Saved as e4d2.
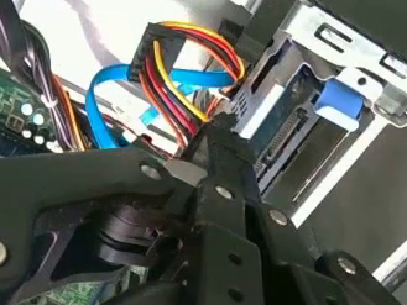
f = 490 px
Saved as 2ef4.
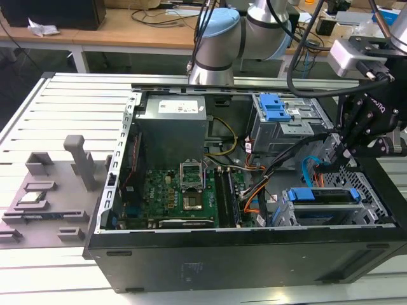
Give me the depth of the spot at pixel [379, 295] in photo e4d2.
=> Approximately 111 mm
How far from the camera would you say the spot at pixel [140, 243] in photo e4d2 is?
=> Approximately 107 mm
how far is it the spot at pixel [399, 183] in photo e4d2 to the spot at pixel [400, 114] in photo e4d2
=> Approximately 74 mm
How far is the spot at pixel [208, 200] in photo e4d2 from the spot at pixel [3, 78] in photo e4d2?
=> Approximately 258 mm
